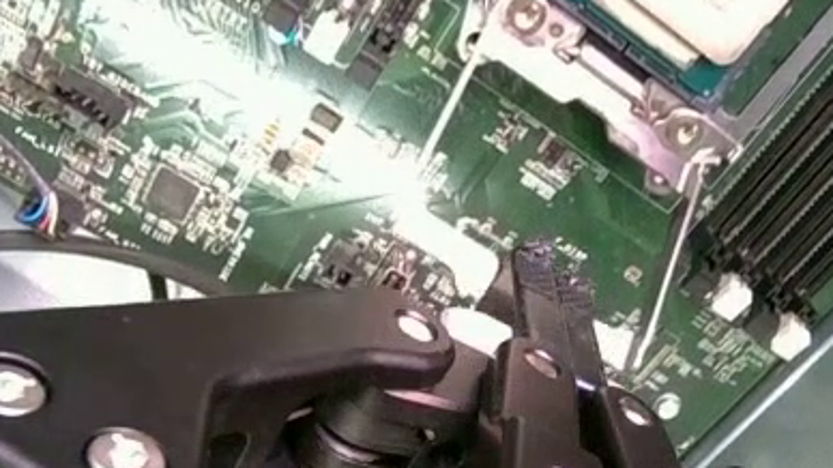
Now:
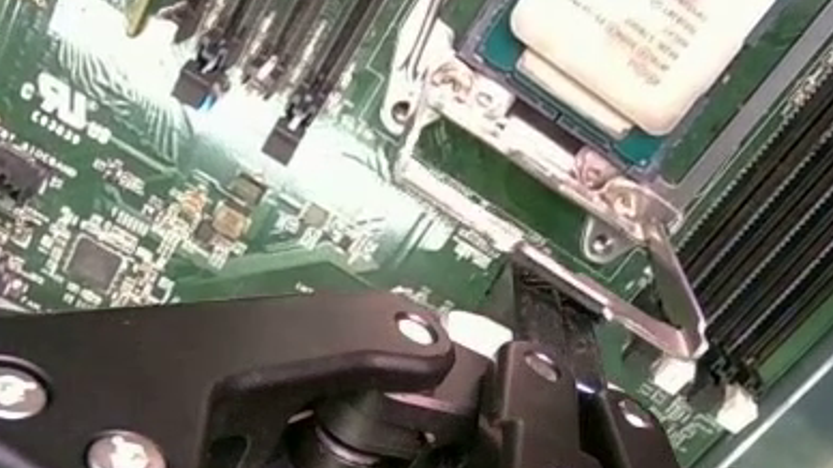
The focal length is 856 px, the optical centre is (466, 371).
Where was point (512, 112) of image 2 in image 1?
[583, 42]
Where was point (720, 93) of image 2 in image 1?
[781, 25]
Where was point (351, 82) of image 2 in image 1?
[428, 13]
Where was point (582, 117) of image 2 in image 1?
[650, 47]
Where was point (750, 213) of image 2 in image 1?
[806, 145]
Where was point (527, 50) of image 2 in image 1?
out of view
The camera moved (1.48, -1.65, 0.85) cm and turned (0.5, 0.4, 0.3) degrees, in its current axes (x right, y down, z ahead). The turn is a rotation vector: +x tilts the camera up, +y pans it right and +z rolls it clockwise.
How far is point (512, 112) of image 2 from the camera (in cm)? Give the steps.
In image 1: (583, 42)
Lens distortion: small
Corrected for the turn = (583, 42) rotated by (-0.5, -0.4, -0.3) degrees = (575, 50)
Disparity in x = 575 - 512 = 63 px
Pixels from centre = 575 - 466 = 109 px
Depth = (focal length × move right - pixels from centre × move ahead) / disparity = (856 × 1.48 - 109 × 0.85) / 63 = (1266.88 - 92.65) / 63 = 1174.23 / 63 = 18.6 cm
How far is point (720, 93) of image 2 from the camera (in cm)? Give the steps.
In image 1: (781, 25)
Lens distortion: small
Corrected for the turn = (781, 25) rotated by (-0.5, -0.4, -0.3) degrees = (771, 33)
Disparity in y = 33 - 93 = -60 px
Pixels from centre = 33 - 371 = -338 px
Depth = (focal length × move down - pixels from centre × move ahead) / disparity = (856 × (-1.65) - (-338) × 0.85) / (-60) = (-1412.4 - (-287.3)) / (-60) = -1125.1 / (-60) = 18.8 cm
